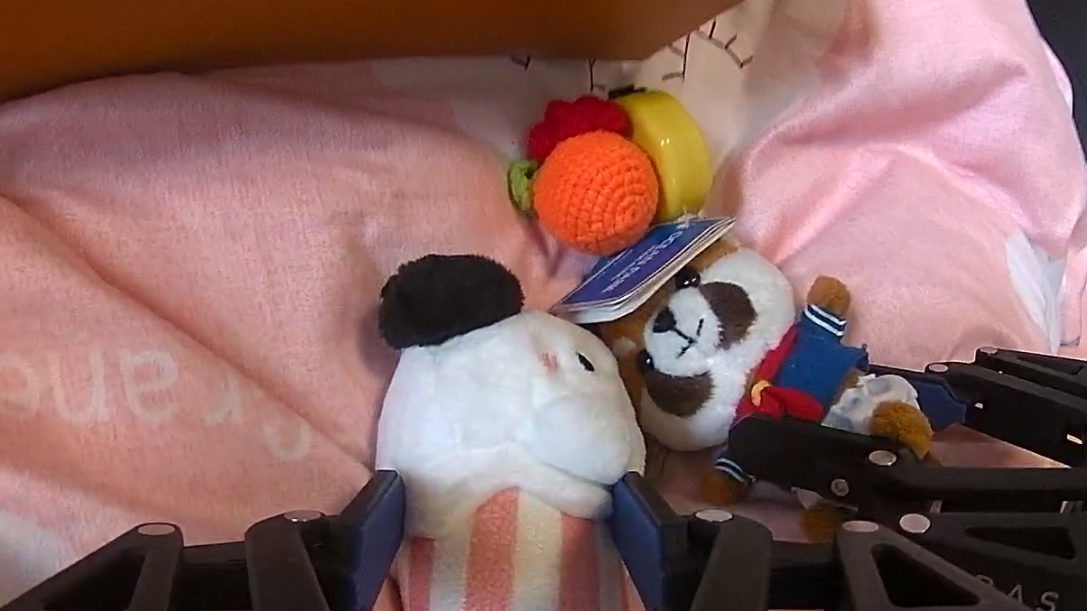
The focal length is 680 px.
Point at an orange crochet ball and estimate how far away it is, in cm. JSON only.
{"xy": [594, 191], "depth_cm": 21.5}
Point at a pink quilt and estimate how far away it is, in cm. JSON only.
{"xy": [78, 314], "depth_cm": 13.6}
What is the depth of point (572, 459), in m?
0.14
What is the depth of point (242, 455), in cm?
15.4
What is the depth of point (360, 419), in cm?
18.0
